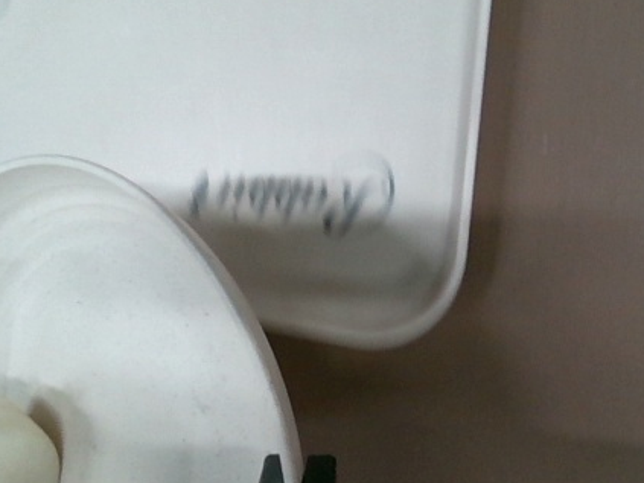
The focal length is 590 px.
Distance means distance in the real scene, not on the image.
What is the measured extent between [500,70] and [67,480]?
0.694ft

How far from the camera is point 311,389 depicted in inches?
8.89

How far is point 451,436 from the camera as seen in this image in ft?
0.66

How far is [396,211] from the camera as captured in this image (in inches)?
7.98

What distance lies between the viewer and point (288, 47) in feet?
0.72

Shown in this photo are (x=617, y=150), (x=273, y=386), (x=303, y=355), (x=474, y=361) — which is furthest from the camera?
(x=303, y=355)

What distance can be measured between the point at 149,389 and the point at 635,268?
15.9 centimetres

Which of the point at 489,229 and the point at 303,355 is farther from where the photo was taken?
the point at 303,355

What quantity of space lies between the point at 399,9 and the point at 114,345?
148 mm

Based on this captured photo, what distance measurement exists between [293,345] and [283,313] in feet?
0.04

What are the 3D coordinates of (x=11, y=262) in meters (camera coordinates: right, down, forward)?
(-0.111, 0.008, 0.212)

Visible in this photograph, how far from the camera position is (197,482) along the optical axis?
187 mm

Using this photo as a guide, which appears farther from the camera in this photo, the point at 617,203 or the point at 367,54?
the point at 367,54

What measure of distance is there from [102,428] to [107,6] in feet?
0.56

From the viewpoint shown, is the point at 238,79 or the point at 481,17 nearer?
the point at 481,17

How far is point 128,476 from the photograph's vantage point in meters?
0.20

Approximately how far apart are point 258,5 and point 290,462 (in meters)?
0.16

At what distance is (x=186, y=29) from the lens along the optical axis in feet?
0.78

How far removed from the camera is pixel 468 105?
188mm

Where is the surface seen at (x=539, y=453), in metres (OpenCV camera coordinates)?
(0.072, 0.070, 0.189)

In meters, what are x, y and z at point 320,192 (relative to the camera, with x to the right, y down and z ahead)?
(0.000, -0.017, 0.216)

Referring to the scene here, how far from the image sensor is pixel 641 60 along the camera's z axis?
0.17m

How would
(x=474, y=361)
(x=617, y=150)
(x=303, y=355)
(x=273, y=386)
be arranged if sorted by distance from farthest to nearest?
(x=303, y=355) > (x=474, y=361) > (x=617, y=150) > (x=273, y=386)
